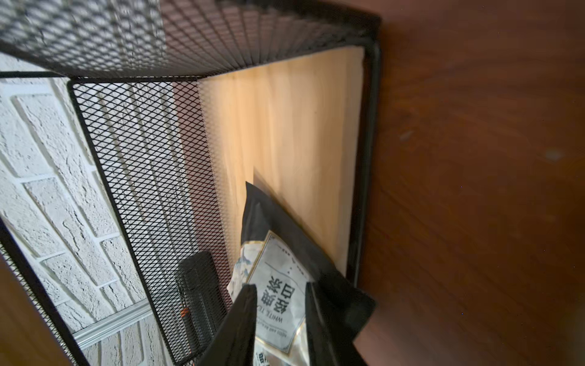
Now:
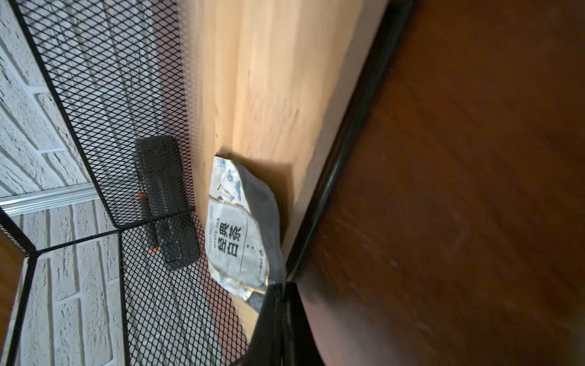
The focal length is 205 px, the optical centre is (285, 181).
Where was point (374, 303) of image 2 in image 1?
out of view
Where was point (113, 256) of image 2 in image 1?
out of view
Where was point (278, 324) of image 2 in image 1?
on the gripper
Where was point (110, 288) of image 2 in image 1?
out of view
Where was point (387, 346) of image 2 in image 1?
out of view
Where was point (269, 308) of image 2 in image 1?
on the gripper
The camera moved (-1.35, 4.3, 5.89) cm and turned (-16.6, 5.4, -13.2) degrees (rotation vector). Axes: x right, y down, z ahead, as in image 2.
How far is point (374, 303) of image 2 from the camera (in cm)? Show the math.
In image 1: out of view, so can't triangulate
Depth: about 6.7 cm
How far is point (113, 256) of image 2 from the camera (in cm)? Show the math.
In image 1: out of view, so can't triangulate
Depth: about 54.4 cm
